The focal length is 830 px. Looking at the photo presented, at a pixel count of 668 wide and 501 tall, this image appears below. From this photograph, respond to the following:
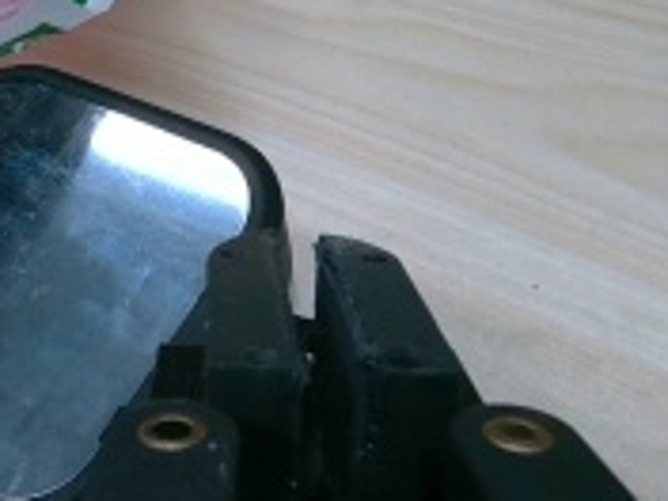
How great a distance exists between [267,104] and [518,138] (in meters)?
0.075

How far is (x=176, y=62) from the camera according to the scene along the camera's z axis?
268 mm

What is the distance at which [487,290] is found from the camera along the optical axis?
0.718 feet

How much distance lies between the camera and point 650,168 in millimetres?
234

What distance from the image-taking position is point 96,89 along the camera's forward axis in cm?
14.5

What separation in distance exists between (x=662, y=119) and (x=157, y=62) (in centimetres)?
15.3

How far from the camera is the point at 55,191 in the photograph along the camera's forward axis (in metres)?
0.137

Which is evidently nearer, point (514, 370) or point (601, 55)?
point (514, 370)

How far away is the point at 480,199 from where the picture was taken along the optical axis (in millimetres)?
233

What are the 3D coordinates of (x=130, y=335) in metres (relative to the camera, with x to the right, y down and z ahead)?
(-0.030, 0.012, 0.117)

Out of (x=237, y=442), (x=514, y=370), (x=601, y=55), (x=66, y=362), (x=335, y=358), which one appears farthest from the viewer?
(x=601, y=55)

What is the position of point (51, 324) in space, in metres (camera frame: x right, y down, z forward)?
(-0.045, 0.012, 0.127)

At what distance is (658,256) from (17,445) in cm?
16.7

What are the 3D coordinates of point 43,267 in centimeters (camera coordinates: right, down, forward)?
(-4.8, 0.3, 13.1)

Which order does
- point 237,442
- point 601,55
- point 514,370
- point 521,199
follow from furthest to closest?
point 601,55
point 521,199
point 514,370
point 237,442

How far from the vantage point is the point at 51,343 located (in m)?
0.126

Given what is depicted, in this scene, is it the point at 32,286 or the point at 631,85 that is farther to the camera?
the point at 631,85

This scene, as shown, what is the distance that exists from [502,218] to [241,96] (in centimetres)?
8.9

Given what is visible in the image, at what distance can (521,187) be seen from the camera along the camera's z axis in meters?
0.234

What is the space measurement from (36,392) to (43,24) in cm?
11.1

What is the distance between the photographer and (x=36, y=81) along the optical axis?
14.5cm

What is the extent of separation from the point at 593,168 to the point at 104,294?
15.3 cm

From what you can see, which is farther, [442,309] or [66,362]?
[442,309]
